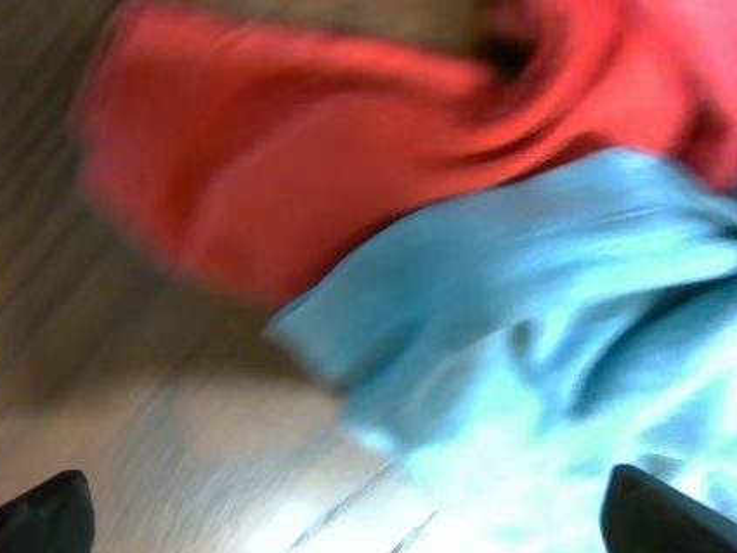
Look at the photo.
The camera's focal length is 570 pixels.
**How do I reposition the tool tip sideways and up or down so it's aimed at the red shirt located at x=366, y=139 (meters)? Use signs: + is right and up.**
[0.005, 0.055]

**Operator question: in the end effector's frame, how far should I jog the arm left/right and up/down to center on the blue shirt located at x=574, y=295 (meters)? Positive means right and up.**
[0.046, 0.027]

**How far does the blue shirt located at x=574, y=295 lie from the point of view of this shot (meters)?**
0.112

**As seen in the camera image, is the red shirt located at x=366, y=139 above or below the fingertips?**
above

